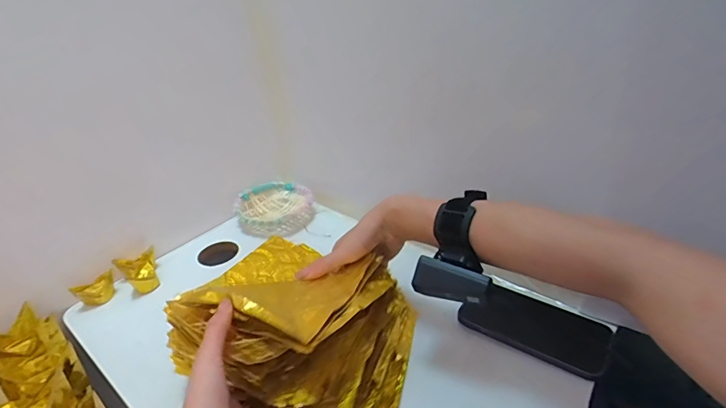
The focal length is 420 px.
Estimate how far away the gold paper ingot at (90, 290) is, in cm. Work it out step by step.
Edges: (69, 291), (112, 270)
Physical span ≈ 6.5 cm
Apparent span = √((112 − 69)² + (291 − 270)²) = 48 px
Depth = focal length × physical span ÷ apparent span = 420 × 6.5 ÷ 48 = 56.9 cm
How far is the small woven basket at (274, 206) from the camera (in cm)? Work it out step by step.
Edges: (233, 209), (314, 209)
Physical span ≈ 13.5 cm
Apparent span = 314 − 233 = 81 px
Depth = focal length × physical span ÷ apparent span = 420 × 13.5 ÷ 81 = 70.0 cm
